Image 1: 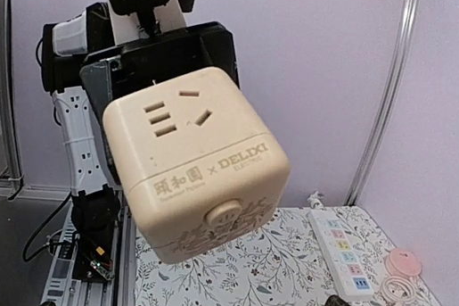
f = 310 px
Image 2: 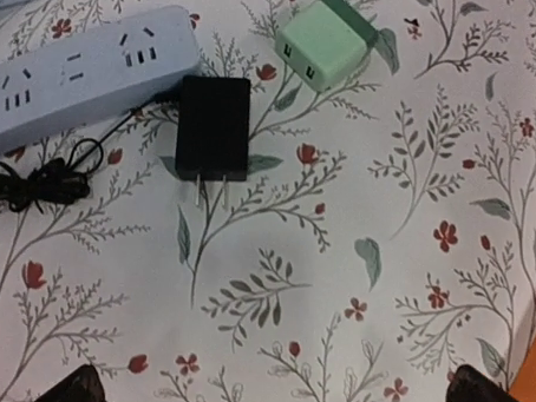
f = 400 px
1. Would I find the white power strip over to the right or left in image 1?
right
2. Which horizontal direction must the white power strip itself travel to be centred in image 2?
right
